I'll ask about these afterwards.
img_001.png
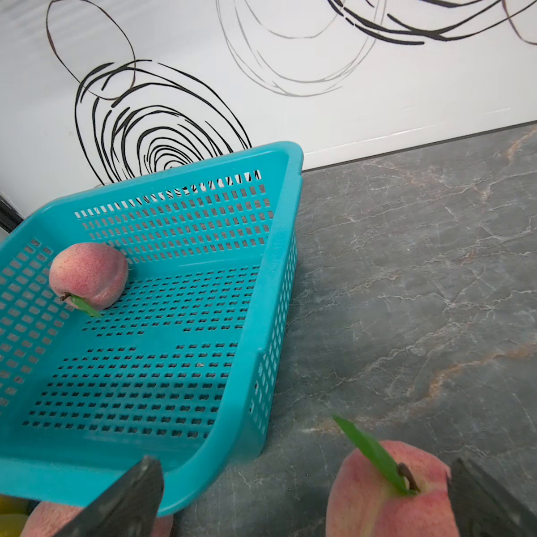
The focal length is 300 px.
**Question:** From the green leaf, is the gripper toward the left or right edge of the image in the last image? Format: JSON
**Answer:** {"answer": "left"}

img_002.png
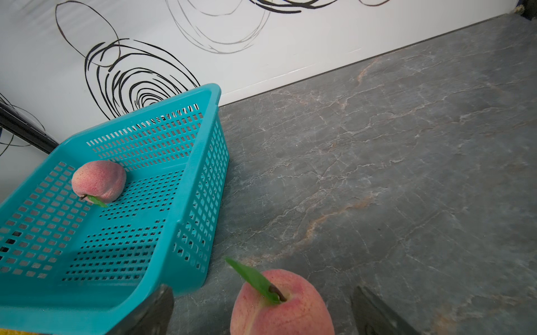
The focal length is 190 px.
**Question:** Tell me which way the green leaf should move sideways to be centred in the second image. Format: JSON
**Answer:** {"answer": "right"}

